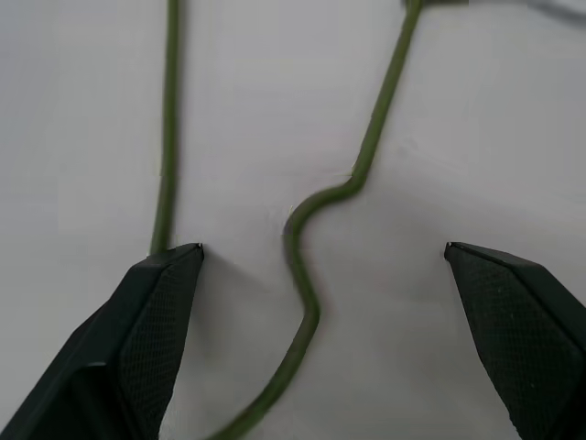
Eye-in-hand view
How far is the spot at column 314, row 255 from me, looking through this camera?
About 10.1 cm from the camera.
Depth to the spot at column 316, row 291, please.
Estimated at 9.9 cm.
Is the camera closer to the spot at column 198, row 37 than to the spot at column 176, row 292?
No
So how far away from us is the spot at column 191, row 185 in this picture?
Depth: 10.3 cm.
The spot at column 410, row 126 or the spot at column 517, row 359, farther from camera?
My answer is the spot at column 410, row 126.
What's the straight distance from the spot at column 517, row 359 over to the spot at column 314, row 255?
Close to 5.1 cm.
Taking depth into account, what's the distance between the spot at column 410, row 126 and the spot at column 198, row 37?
They're about 7.0 cm apart.
